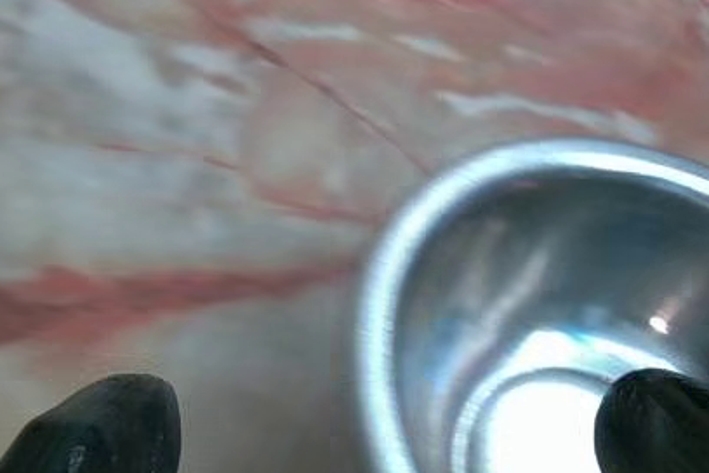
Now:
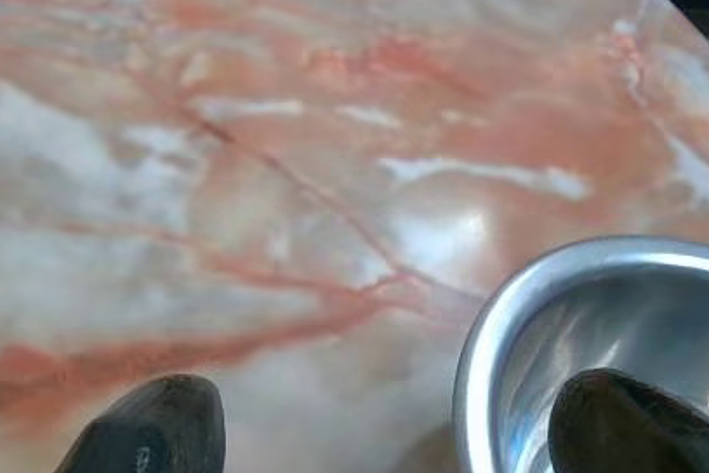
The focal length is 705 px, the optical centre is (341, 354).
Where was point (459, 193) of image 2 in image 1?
[521, 134]
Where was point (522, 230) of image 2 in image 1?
hidden
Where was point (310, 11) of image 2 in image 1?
out of view
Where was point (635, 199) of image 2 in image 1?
[706, 149]
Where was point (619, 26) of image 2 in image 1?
out of view
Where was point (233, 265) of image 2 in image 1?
[284, 194]
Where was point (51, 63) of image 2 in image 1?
out of view
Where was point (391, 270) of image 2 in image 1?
hidden
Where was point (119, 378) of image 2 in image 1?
[163, 305]
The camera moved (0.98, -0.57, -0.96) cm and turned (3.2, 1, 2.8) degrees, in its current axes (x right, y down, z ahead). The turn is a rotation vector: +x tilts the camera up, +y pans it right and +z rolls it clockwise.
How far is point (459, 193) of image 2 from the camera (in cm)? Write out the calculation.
In image 1: (521, 134)
Lens distortion: small
With the camera's turn undone = (521, 134) rotated by (-3.2, -1, -2.8) degrees = (495, 169)
Parallax in x = 495 - 459 = 36 px
Pixels from centre = 495 - 341 = 154 px
Depth = (focal length * move right - pixels from centre * move ahead) / parallax = (705 * 0.98 - 154 * (-0.96)) / 36 = (690.9 - (-147.84)) / 36 = 838.74 / 36 = 23.3 cm
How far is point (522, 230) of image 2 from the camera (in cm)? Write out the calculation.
In image 1: hidden, so can't triangulate
Depth by eye: about 22.4 cm
